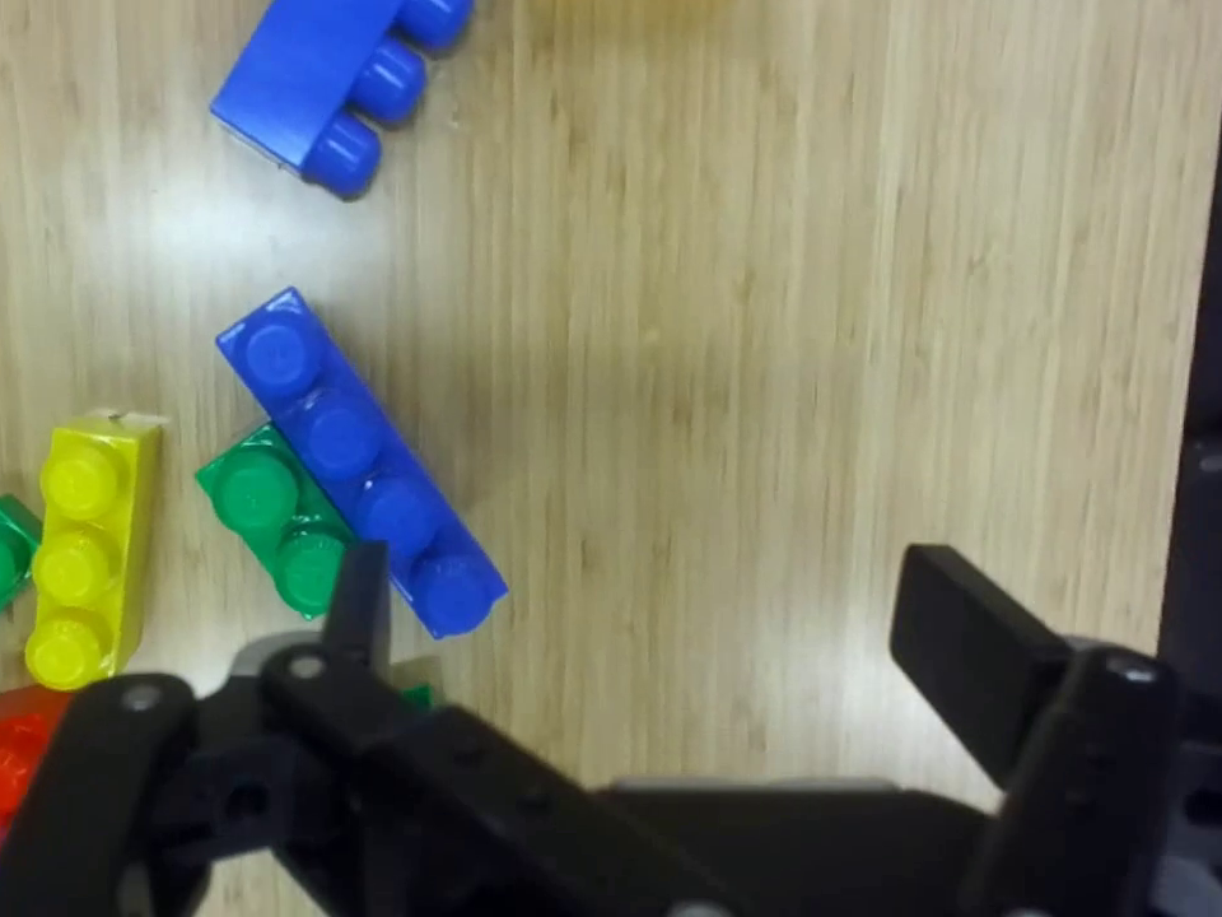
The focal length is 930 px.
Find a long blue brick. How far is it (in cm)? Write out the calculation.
Pixel: (358, 447)
Opposite edges: (253, 312), (478, 624)
Apparent size = sqrt((478 - 253)^2 + (624 - 312)^2) = 385 px
Physical size ≈ 12.0 cm
Distance = focal length * physical size / apparent size = 930 * 12.0 / 385 = 29.0 cm
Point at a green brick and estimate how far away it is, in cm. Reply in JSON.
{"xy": [269, 498], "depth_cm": 28.8}
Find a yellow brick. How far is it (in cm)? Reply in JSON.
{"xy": [92, 547], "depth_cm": 32.5}
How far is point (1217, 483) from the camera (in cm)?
44.7
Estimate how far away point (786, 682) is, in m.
0.42
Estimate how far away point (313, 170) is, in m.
0.34
